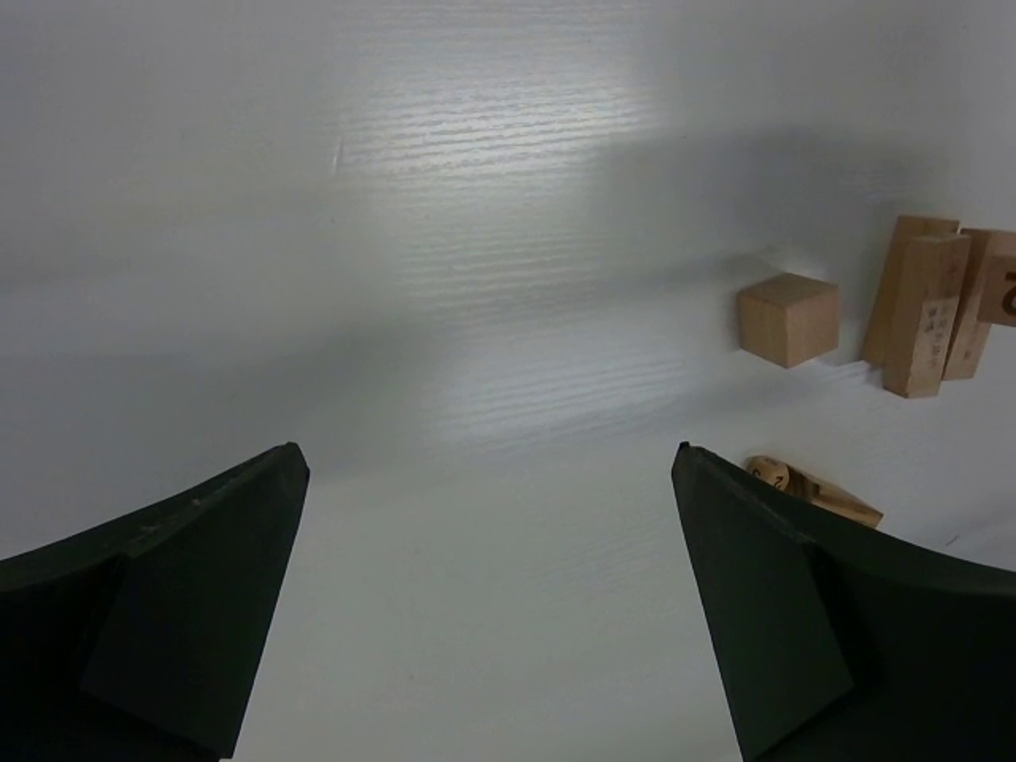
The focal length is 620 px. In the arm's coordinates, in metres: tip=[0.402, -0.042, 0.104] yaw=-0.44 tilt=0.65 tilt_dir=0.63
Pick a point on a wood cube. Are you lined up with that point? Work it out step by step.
Wood cube: pixel (788, 313)
Going straight down, the gripper lands at: (407, 357)
Offset right in the picture: about 0.153 m
Offset up in the picture: about 0.010 m
Picture right, in the arm's axes = (cos(yaw), sin(yaw)) = (cos(-0.44), sin(-0.44)) = (0.905, -0.426)
Picture up, in the arm's axes = (-sin(yaw), cos(yaw)) = (0.426, 0.905)
Move = offset right * picture right + offset up * picture up = 0.153 * (0.905, -0.426) + 0.010 * (0.426, 0.905) = (0.143, -0.056) m
Target = tip + move = (0.402, -0.042) + (0.143, -0.056) = (0.545, -0.098) m
Distance to move = sqrt(0.143^2 + (-0.056)^2) = 0.154 m
Lined up (within 0.02 m)? 0.154 >= 0.02, so no
